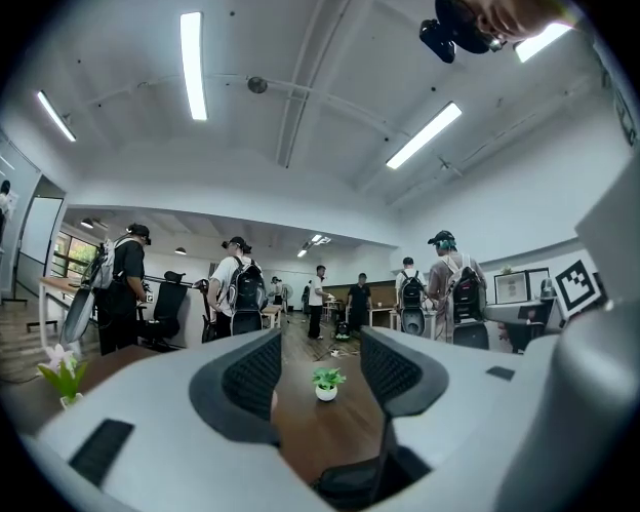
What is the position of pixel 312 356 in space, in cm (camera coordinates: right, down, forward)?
(-13.0, 171.1, 236.7)

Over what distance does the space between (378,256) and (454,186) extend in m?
2.521

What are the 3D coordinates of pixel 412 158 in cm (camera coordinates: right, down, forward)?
(163.3, -170.9, 220.1)

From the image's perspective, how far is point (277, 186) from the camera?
2.603m

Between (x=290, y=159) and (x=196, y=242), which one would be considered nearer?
(x=290, y=159)

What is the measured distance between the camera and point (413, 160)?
7.340 feet

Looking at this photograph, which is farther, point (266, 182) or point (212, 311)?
point (266, 182)

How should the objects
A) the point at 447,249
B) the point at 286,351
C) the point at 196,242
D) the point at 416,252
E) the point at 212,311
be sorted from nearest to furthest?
1. the point at 447,249
2. the point at 212,311
3. the point at 286,351
4. the point at 416,252
5. the point at 196,242

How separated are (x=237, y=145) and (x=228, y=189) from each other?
0.942m

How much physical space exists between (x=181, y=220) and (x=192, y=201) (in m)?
3.530

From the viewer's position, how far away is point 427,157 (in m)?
2.090

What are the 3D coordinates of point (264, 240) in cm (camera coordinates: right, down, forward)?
(-190.2, -52.1, 507.4)

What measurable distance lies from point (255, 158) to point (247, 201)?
956 mm

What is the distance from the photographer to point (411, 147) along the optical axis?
1.547 metres

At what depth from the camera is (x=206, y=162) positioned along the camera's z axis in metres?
2.189

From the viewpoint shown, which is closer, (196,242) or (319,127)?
(319,127)

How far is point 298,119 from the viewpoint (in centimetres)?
177.3

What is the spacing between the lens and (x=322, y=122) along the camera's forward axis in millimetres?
1909

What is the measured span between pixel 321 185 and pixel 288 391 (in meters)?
3.136

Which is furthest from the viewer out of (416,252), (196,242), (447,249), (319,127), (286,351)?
(196,242)

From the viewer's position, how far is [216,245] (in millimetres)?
5288

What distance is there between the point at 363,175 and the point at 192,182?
3.234 metres

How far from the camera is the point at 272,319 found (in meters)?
2.237
